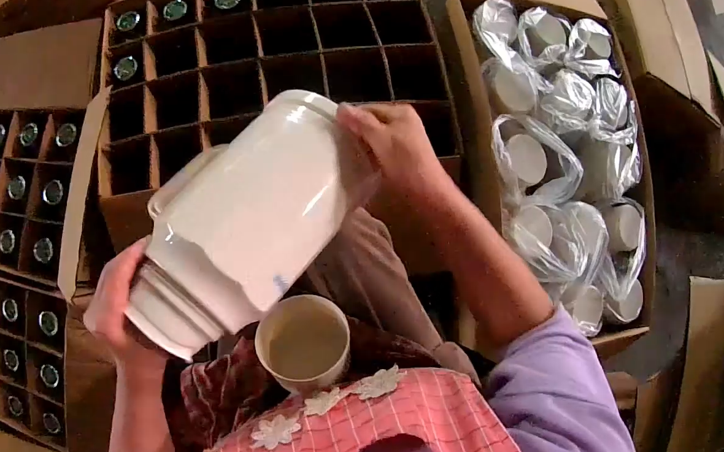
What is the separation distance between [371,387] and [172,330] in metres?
0.169

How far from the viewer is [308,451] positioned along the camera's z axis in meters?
0.246

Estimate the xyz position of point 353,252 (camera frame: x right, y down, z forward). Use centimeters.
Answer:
(-0.9, 2.9, 41.9)

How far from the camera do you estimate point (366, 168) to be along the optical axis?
366 millimetres

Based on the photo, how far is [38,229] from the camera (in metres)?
0.549

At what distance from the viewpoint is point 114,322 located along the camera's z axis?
0.782 feet

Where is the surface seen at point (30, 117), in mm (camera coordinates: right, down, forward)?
(-675, -252, 552)

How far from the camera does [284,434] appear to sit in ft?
0.862

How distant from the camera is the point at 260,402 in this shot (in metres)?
0.409

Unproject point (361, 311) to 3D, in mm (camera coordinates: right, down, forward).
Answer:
(1, 94, 416)

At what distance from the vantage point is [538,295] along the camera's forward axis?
34.2 cm

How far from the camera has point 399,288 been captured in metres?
0.436

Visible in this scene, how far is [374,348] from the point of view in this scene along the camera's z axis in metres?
0.418
